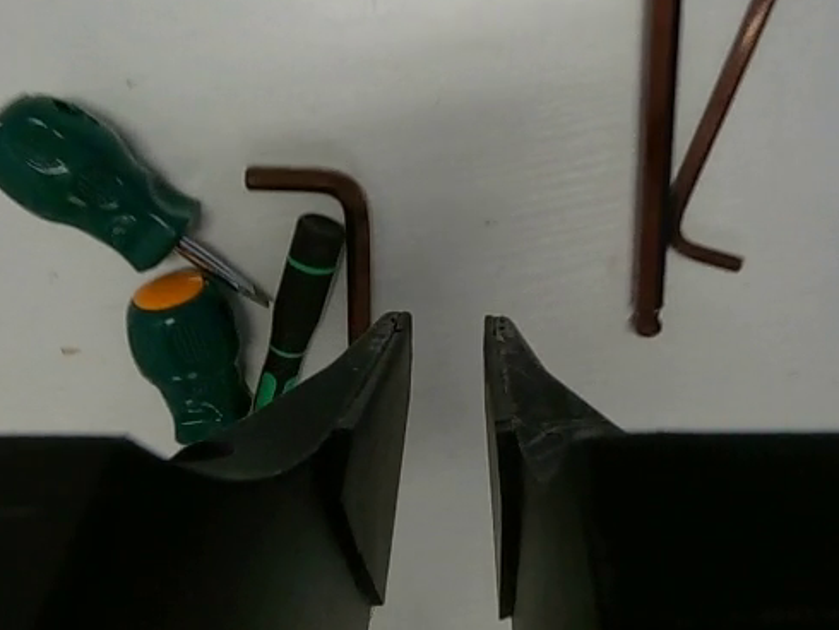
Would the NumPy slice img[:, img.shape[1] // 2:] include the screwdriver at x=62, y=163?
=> no
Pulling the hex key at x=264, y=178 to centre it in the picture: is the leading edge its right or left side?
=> right
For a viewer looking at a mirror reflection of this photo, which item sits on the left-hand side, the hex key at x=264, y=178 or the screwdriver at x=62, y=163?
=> the hex key
